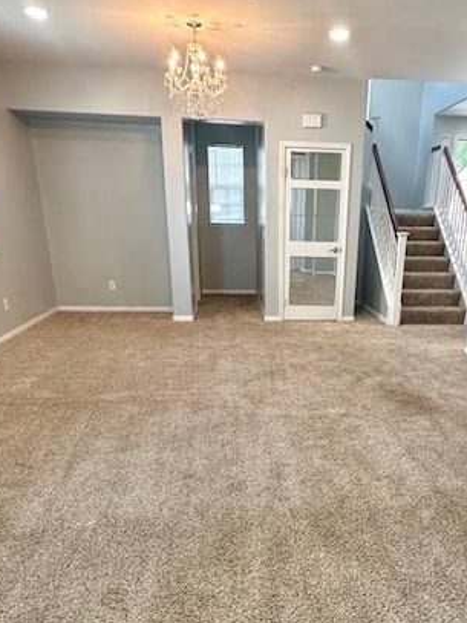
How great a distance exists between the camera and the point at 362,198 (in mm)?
7050

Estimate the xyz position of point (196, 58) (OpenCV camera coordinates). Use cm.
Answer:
(-25, -199, 488)

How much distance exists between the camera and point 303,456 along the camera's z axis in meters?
2.76

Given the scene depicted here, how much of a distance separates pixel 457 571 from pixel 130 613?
1234 mm

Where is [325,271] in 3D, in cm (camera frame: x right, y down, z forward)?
(122, -43, 667)

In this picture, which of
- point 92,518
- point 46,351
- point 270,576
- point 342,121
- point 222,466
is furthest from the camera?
point 342,121

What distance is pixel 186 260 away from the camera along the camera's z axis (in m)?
6.42

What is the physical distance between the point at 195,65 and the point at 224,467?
11.8 ft

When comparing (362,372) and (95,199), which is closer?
(362,372)

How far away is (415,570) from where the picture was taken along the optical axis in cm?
173

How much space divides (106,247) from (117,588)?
19.2ft

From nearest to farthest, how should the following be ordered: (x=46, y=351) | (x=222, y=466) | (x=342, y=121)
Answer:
(x=222, y=466)
(x=46, y=351)
(x=342, y=121)

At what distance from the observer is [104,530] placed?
211cm

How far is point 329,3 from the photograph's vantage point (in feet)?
13.7

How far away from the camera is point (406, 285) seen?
6.94 meters

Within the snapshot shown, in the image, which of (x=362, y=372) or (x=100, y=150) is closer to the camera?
(x=362, y=372)

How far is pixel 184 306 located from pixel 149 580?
4.89 m

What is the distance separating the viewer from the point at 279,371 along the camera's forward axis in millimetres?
4446

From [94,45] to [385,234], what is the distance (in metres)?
3.76

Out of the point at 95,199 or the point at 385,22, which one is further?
the point at 95,199

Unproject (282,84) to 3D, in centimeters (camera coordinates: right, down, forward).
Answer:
(61, -240, 634)

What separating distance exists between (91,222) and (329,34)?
3733 millimetres

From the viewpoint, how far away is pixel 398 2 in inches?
159
